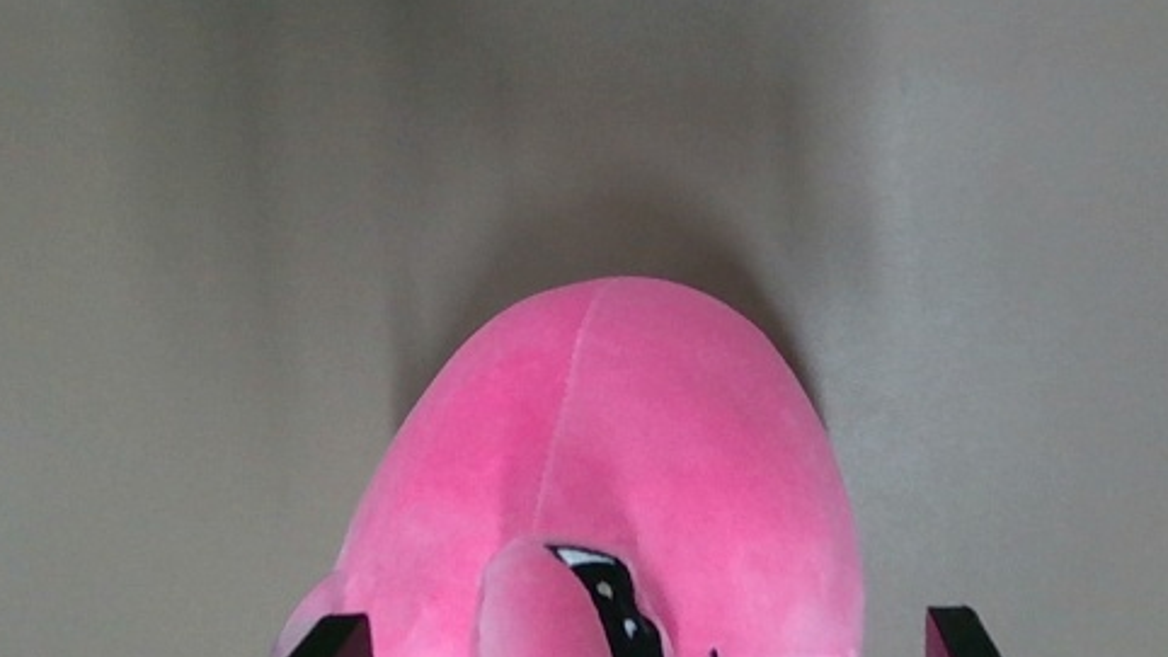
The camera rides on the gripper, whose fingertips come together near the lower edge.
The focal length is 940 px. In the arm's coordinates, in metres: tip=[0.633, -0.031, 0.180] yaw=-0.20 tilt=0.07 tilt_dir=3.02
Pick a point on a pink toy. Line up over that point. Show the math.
Pink toy: at (597, 561)
Going straight down, the gripper lands at: (684, 500)
Gap right in the picture ~ -0.016 m
Gap up in the picture ~ -0.002 m
Picture right, in the arm's axes = (cos(yaw), sin(yaw)) = (cos(-0.20), sin(-0.20)) = (0.980, -0.199)
Picture up, in the arm's axes = (-sin(yaw), cos(yaw)) = (0.199, 0.980)
Move = gap right * picture right + gap up * picture up = -0.016 * (0.980, -0.199) + (-0.002) * (0.199, 0.980) = (-0.016, 0.001) m
Target = tip + move = (0.633, -0.031) + (-0.016, 0.001) = (0.617, -0.030) m
Length of the move = sqrt((-0.016)**2 + 0.001**2) = 0.016 m
Lined up before the move (within 0.02 m)? 0.016 < 0.02, so yes
